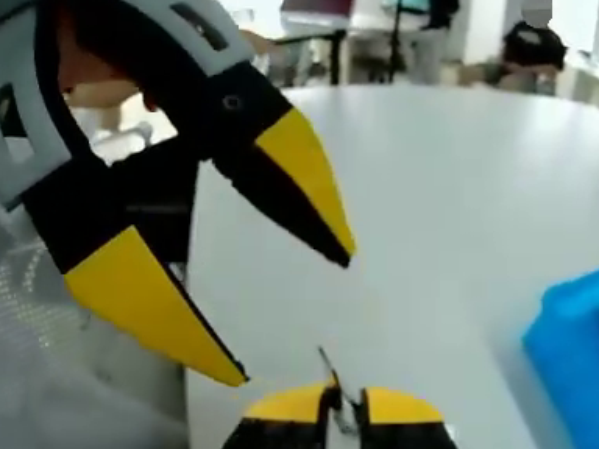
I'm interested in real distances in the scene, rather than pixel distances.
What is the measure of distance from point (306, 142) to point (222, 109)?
0.090 feet

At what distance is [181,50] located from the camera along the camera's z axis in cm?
7.8

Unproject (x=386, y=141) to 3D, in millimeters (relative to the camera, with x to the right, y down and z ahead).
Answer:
(121, -119, 447)

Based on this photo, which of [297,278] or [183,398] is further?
[297,278]

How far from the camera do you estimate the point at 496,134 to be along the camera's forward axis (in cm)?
47.4

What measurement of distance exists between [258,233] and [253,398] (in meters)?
0.156

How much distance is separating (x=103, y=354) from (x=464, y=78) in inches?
92.63

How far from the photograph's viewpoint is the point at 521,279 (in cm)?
24.2

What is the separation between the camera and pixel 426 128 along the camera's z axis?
47.9cm

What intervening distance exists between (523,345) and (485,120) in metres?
0.472

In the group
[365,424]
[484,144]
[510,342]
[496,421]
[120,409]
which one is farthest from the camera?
[484,144]

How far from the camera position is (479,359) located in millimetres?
193

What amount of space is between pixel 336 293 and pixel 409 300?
0.057 meters

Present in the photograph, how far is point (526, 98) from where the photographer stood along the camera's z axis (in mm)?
660

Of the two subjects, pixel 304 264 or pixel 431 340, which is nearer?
pixel 431 340

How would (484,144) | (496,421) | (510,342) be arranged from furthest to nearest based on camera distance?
(484,144) > (510,342) > (496,421)

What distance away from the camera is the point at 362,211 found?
32.5cm

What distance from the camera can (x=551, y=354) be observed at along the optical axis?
0.510 ft

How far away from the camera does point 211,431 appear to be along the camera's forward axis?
17.0 centimetres

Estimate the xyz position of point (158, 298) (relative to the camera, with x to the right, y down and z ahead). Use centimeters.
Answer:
(-3.6, 1.8, 7.7)

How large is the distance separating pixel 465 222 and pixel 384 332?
0.523ft

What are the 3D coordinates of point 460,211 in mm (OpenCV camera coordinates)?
(169, -14, 318)

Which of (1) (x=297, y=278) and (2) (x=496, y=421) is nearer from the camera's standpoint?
(2) (x=496, y=421)
